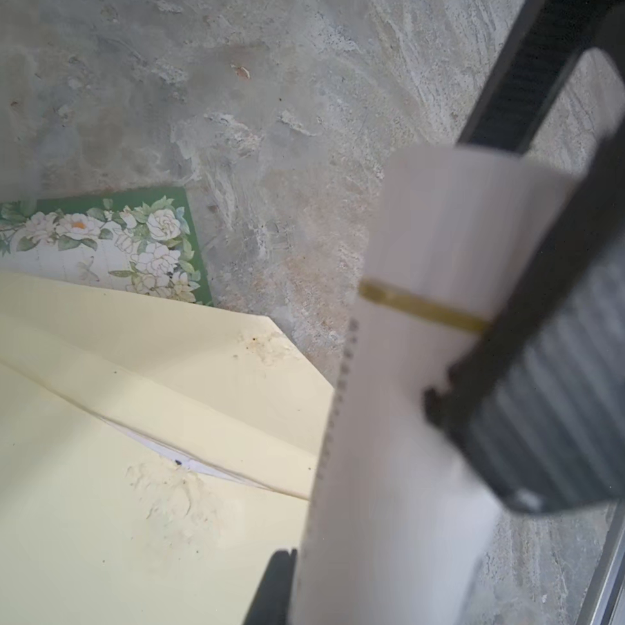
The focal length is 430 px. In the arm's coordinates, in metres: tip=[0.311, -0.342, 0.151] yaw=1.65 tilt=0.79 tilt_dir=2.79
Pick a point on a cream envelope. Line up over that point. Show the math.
Cream envelope: at (15, 524)
Where the gripper would land: (323, 582)
Offset right in the image ≈ -0.081 m
Offset up in the image ≈ -0.002 m
Image right, in the arm's axes = (cos(yaw), sin(yaw)) = (cos(1.65), sin(1.65)) = (-0.079, 0.997)
Image up, in the arm's axes = (-sin(yaw), cos(yaw)) = (-0.997, -0.079)
Move = offset right * image right + offset up * image up = -0.081 * (-0.079, 0.997) + (-0.002) * (-0.997, -0.079) = (0.008, -0.081) m
Target = tip + move = (0.311, -0.342) + (0.008, -0.081) = (0.319, -0.423) m
Length of the move = sqrt(0.008^2 + (-0.081)^2) = 0.081 m
Lined up already (within 0.02 m)? 0.081 >= 0.02, so no
